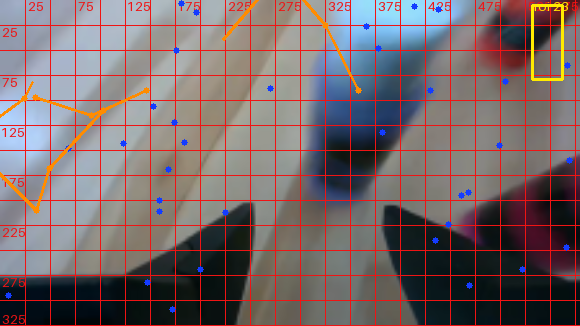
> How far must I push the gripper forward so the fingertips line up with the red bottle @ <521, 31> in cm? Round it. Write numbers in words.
eight centimetres
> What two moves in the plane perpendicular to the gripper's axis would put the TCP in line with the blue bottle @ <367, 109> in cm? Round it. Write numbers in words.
right one centimetre, up four centimetres
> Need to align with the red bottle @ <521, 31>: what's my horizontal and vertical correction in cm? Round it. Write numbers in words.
right eleven centimetres, up seven centimetres
